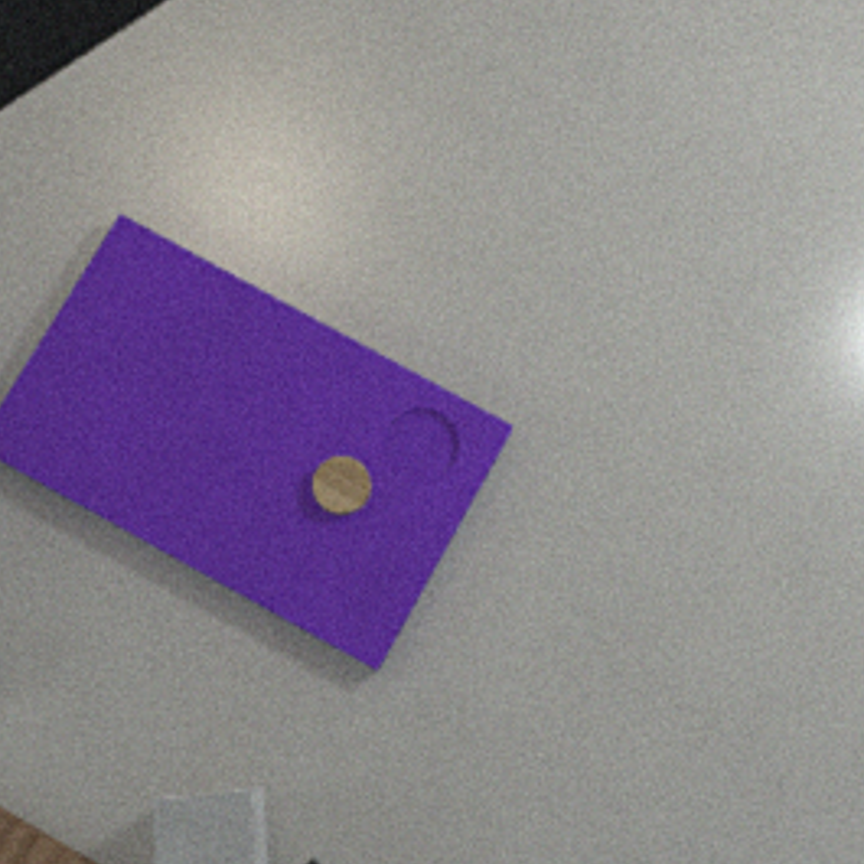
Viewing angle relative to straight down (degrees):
12
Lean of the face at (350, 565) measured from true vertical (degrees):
90
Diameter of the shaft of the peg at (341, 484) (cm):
2.5
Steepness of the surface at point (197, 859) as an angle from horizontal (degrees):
0
